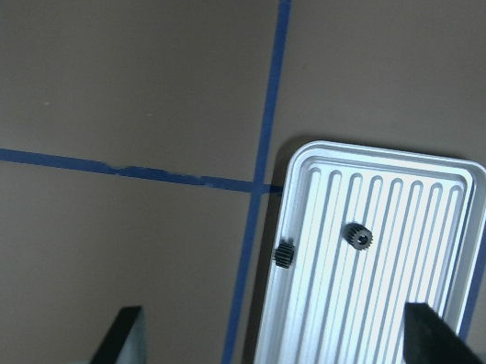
[INFO] the ribbed metal tray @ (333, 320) from fingertips, gripper axes: 77 mm to the right, then 124 mm down, then 241 mm forward
